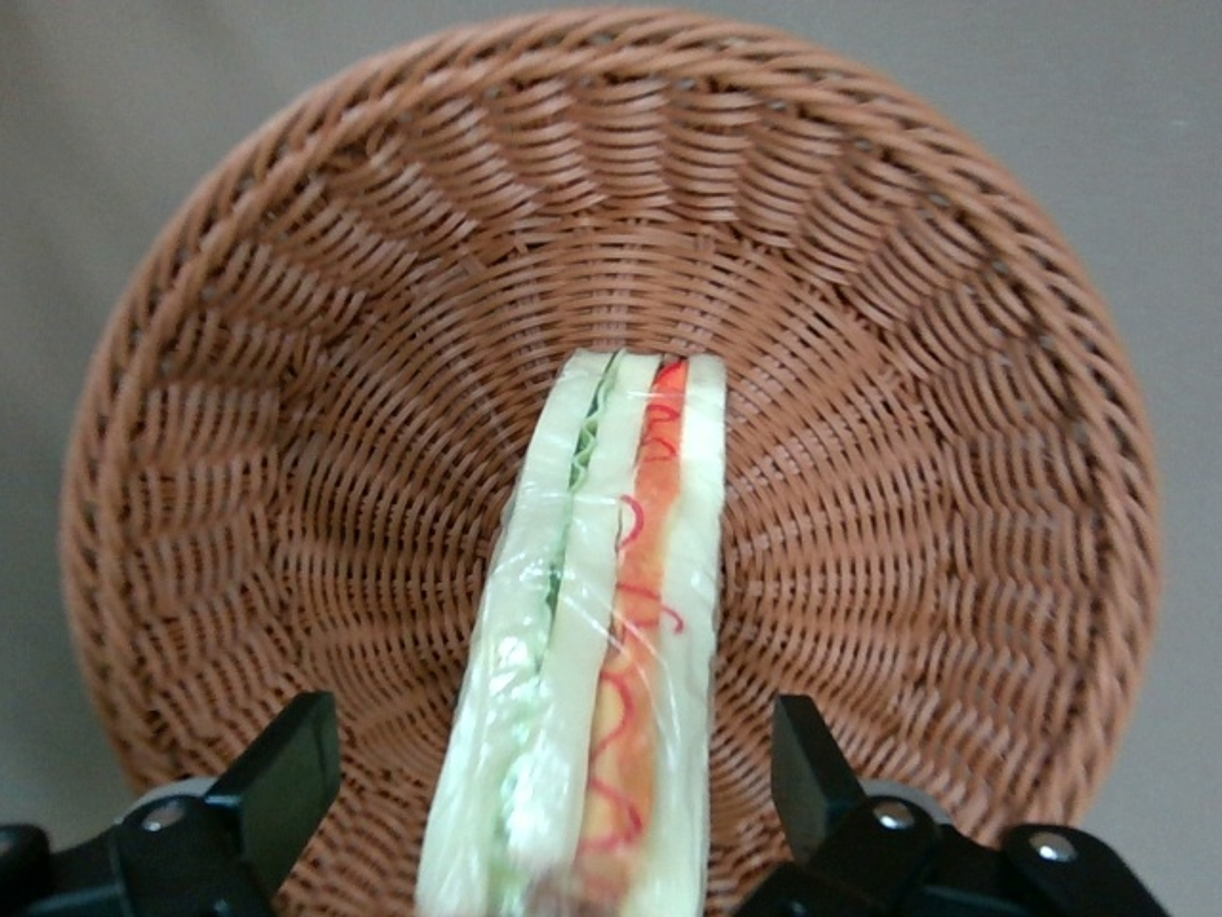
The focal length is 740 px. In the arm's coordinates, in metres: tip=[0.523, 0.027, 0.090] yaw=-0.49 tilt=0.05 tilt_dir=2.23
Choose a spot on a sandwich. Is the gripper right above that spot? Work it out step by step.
Sandwich: pixel (611, 612)
Spot straight below the gripper: (561, 705)
Offset right in the picture ≈ 0.012 m
Offset up in the picture ≈ 0.021 m
Picture right, in the arm's axes = (cos(yaw), sin(yaw)) = (cos(-0.49), sin(-0.49)) = (0.882, -0.471)
Picture up, in the arm's axes = (-sin(yaw), cos(yaw)) = (0.471, 0.882)
Move = offset right * picture right + offset up * picture up = 0.012 * (0.882, -0.471) + 0.021 * (0.471, 0.882) = (0.020, 0.013) m
Target = tip + move = (0.523, 0.027) + (0.020, 0.013) = (0.543, 0.040) m
Distance to move = sqrt(0.020^2 + 0.013^2) = 0.024 m
Lined up (within 0.02 m)? 0.024 >= 0.02, so no
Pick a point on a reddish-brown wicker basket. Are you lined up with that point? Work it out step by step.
Reddish-brown wicker basket: pixel (287, 383)
Spot straight below the gripper: (561, 705)
Offset right in the picture ≈ -0.092 m
Offset up in the picture ≈ 0.069 m
Picture right, in the arm's axes = (cos(yaw), sin(yaw)) = (cos(-0.49), sin(-0.49)) = (0.882, -0.471)
Picture up, in the arm's axes = (-sin(yaw), cos(yaw)) = (0.471, 0.882)
Move = offset right * picture right + offset up * picture up = -0.092 * (0.882, -0.471) + 0.069 * (0.471, 0.882) = (-0.049, 0.104) m
Target = tip + move = (0.523, 0.027) + (-0.049, 0.104) = (0.474, 0.131) m
Distance to move = sqrt((-0.049)^2 + 0.104^2) = 0.115 m
Lined up (within 0.02 m)? 0.115 >= 0.02, so no
